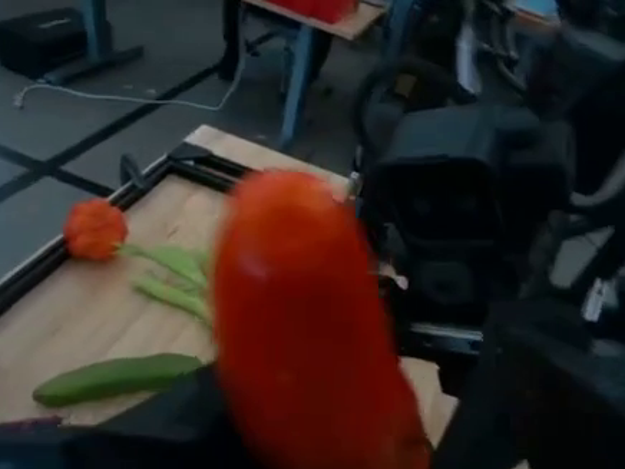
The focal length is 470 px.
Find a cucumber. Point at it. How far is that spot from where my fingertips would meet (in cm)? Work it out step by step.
Where the fingertips would meet: at (401, 343), depth ~ 11.0 cm
Cucumber: at (115, 377), depth ~ 49.1 cm
Ahead = object depth - fingertip depth = 49.1 - 11.0 = 38.1 cm
Right of the fingertips ~ -26.9 cm
Down from the fingertips ~ 10.4 cm
Total distance = sqrt(ahead**2 + right**2 + down**2) = sqrt(38.1**2 + (-26.9)**2 + 10.4**2) = 47.8 cm
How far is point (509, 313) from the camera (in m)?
0.160
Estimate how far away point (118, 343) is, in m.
0.551
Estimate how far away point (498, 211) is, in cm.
17.7
